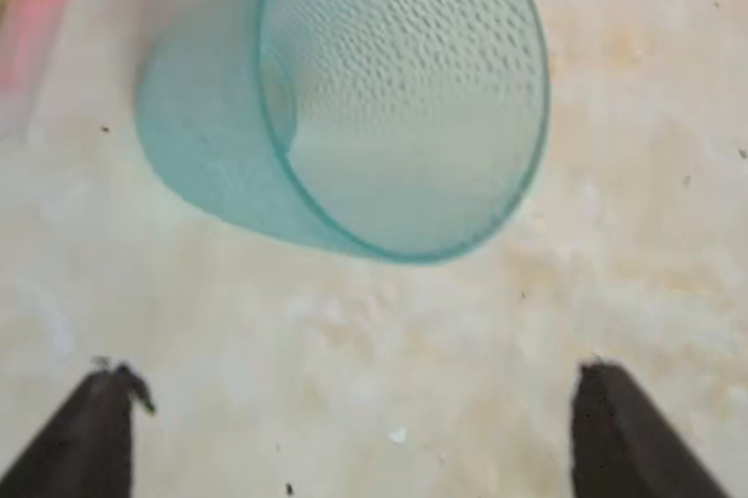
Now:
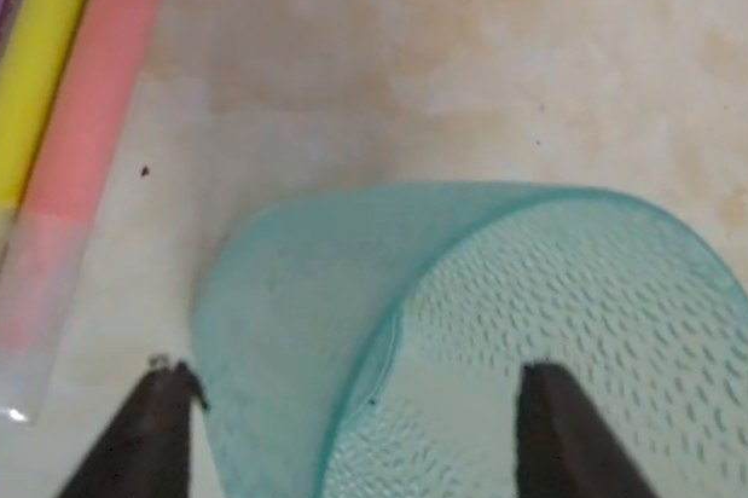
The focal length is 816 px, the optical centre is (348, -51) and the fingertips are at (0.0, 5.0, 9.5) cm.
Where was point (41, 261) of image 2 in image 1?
[25, 30]
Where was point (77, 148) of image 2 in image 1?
out of view
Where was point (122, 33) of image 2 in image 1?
out of view
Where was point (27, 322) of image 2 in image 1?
[13, 74]
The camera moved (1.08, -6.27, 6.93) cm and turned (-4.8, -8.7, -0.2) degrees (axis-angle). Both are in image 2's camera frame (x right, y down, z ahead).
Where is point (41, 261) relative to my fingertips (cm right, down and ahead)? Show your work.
In image 1: (25, 30)
Lens distortion: small
Without the rotation = (25, 30) rotated by (4.8, 8.7, 0.2) degrees = (162, -42)
Disparity in y = -42 - 261 = -303 px
Pixels from centre = -42 - (-51) = 9 px
Depth = (focal length * move down - pixels from centre * move ahead) / disparity = (816 * (-6.27) - 9 * 6.93) / (-303) = (-5116.32 - 62.37) / (-303) = -5178.69 / (-303) = 17.1 cm
Right of the camera ≈ -6.5 cm
Down from the camera ≈ 6.1 cm
Offset = (right, down, depth) - fingertips = (-6.5, 6.1, 17.1) - (0.0, 5.0, 9.5) = (-6.5, 1.1, 7.6) cm
Would the fingertips close on that exact spot? no
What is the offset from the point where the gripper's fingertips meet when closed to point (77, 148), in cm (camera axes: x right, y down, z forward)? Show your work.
In image 1: out of view, so can't triangulate
Estimated depth ≈ 18.4 cm
Right of the camera ≈ -6.1 cm
Down from the camera ≈ 4.2 cm
Offset = (right, down, depth) - fingertips = (-6.1, 4.2, 18.4) - (0.0, 5.0, 9.5) = (-6.1, -0.8, 8.9) cm
Would the fingertips close on that exact spot? no
